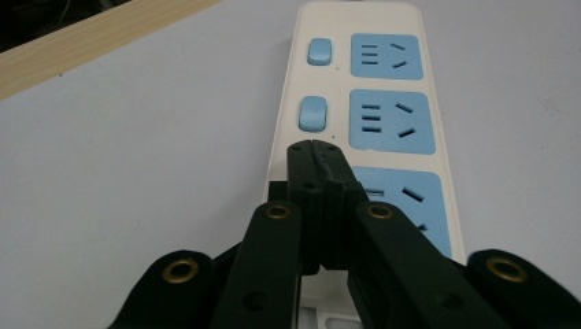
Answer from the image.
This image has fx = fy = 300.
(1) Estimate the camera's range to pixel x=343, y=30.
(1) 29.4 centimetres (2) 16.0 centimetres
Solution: 2
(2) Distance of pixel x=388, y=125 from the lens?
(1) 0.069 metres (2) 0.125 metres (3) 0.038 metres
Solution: 2
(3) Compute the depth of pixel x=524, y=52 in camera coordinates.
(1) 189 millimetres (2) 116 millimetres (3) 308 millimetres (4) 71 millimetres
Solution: 1
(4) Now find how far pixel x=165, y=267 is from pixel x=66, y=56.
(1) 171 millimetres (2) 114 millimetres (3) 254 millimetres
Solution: 3
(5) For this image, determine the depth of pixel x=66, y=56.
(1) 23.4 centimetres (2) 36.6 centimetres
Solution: 1
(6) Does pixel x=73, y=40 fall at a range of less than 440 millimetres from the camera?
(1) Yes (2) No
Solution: 1
